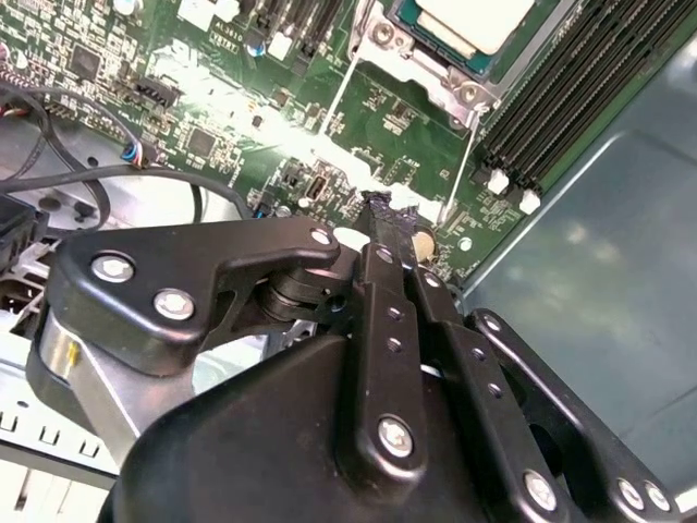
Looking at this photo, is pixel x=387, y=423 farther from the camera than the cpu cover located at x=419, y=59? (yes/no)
No.
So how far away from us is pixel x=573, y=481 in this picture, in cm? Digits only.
8.8
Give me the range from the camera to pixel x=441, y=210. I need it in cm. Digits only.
22.9
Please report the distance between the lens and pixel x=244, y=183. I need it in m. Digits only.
0.222
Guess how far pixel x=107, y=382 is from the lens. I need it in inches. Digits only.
2.6
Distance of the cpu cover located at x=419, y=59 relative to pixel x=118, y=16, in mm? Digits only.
129
